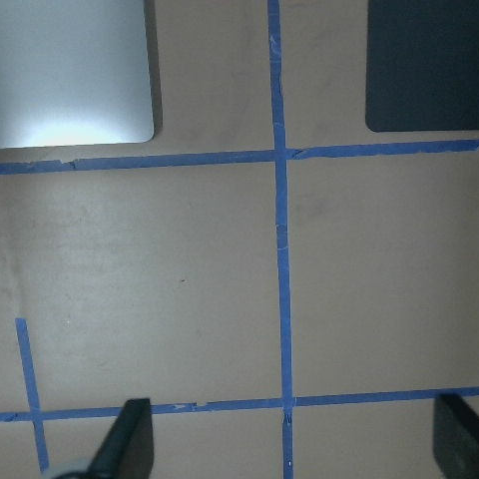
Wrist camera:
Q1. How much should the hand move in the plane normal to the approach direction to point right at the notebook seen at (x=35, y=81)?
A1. Left 19.6 centimetres and up 16.9 centimetres

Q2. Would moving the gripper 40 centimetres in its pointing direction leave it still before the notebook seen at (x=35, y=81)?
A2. No

